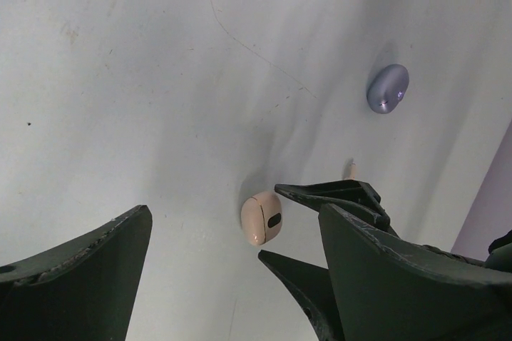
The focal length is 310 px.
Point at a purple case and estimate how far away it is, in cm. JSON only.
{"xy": [388, 88], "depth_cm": 36.5}
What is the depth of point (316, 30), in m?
0.300
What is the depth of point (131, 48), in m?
0.206
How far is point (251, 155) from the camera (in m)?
0.296
